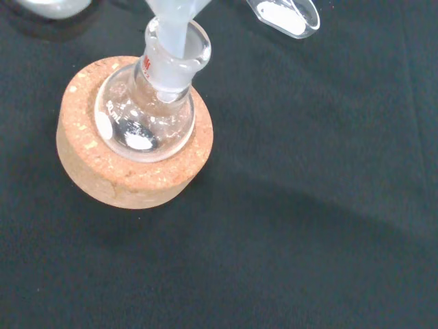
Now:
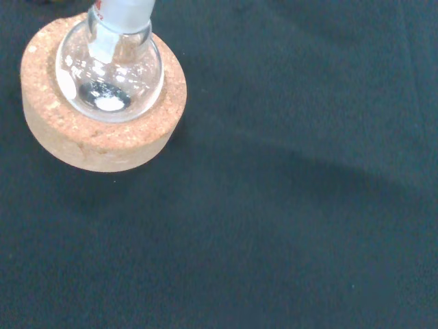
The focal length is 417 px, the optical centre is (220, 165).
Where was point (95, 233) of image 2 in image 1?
[118, 269]
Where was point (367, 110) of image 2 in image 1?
[375, 158]
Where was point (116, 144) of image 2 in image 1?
[148, 184]
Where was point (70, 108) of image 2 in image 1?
[106, 148]
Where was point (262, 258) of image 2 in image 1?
[275, 300]
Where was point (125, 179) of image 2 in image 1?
[148, 216]
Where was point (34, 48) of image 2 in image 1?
[74, 88]
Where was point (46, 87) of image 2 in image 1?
[85, 127]
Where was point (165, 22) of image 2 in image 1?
hidden
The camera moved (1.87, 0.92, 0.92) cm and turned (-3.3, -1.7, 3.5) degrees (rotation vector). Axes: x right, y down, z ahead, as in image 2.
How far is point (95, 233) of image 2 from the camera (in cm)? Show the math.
In image 1: (118, 269)
Lens distortion: small
With the camera's turn undone = (118, 269) rotated by (3.3, 1.7, -3.5) degrees = (138, 249)
Disparity in x = 138 - 95 = 43 px
Pixels from centre = 138 - 220 = -82 px
Depth = (focal length × move right - pixels from centre × move ahead) / disparity = (417 × 1.87 - (-82) × 0.92) / 43 = (779.79 - (-75.44)) / 43 = 855.23 / 43 = 19.9 cm
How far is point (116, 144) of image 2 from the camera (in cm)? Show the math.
In image 1: (148, 184)
Lens distortion: small
With the camera's turn undone = (148, 184) rotated by (3.3, 1.7, -3.5) degrees = (161, 164)
Disparity in x = 161 - 116 = 45 px
Pixels from centre = 161 - 220 = -59 px
Depth = (focal length × move right - pixels from centre × move ahead) / disparity = (417 × 1.87 - (-59) × 0.92) / 45 = (779.79 - (-54.28)) / 45 = 834.07 / 45 = 18.5 cm
